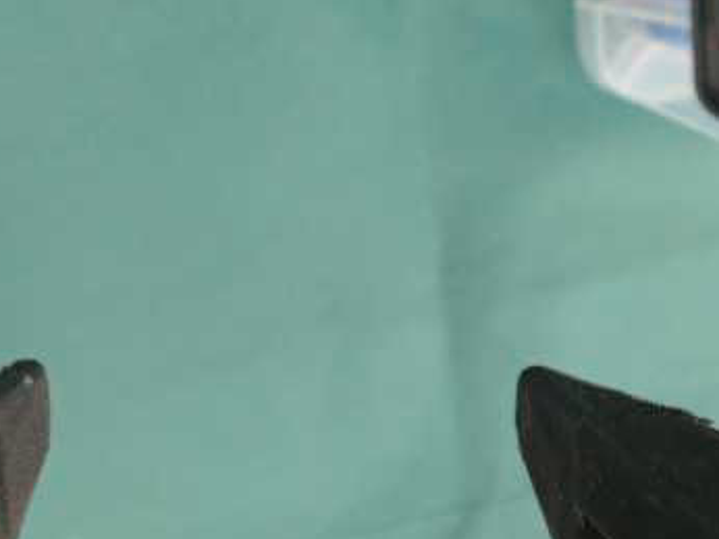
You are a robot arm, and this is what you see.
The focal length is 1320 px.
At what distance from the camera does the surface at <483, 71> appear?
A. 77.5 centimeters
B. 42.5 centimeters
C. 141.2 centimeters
B
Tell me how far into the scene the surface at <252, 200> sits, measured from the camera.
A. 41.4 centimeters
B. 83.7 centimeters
A
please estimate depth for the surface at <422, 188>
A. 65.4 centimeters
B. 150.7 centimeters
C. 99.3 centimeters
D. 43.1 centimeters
D
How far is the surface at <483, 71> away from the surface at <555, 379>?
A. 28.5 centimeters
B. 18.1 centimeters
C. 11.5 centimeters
A
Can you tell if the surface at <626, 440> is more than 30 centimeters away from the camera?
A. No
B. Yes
A
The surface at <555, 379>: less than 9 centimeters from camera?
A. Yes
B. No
B
